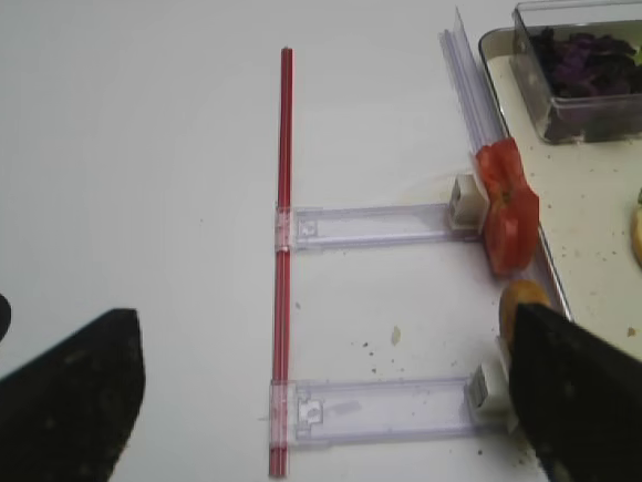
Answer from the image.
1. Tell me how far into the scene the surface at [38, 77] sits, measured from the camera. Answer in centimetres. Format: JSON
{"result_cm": 54.7}
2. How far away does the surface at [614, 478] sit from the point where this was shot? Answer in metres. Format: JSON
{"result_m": 0.075}
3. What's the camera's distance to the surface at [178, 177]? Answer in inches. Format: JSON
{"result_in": 18.1}
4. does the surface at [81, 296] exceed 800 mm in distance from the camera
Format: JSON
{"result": false}
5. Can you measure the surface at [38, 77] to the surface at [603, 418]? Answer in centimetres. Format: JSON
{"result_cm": 60.1}
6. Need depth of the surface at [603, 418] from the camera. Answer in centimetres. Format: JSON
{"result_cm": 7.8}
